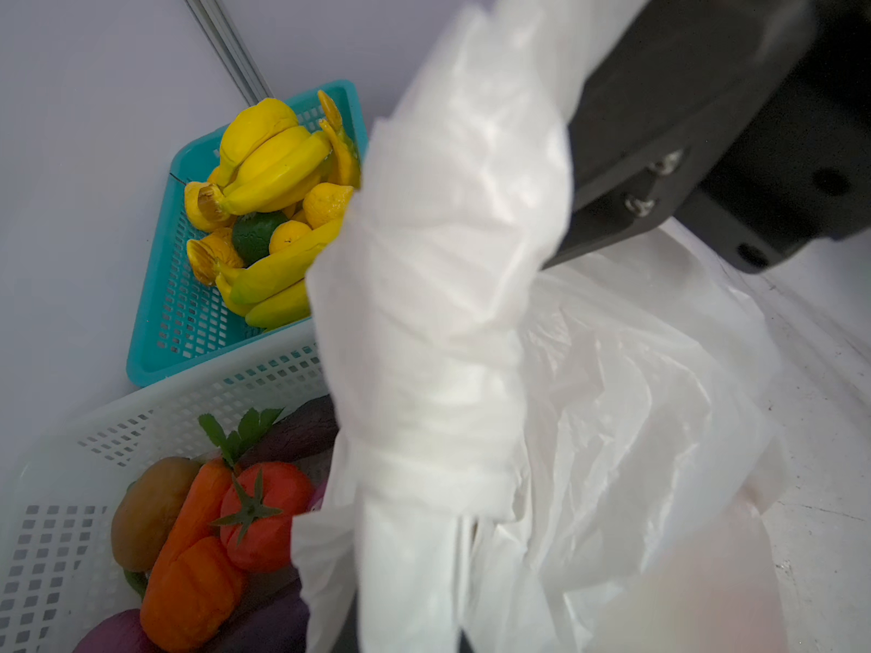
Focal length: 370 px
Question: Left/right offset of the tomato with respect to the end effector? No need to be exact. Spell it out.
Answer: left by ten centimetres

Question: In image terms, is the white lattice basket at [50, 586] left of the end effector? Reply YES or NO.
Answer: YES

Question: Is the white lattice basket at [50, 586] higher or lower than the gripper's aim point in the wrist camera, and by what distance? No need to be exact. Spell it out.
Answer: down by twenty-three centimetres

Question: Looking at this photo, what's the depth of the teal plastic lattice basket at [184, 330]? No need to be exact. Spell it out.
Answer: thirty-nine centimetres

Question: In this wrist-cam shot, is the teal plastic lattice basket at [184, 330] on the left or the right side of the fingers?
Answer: left

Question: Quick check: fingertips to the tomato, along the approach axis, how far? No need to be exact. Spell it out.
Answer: fourteen centimetres

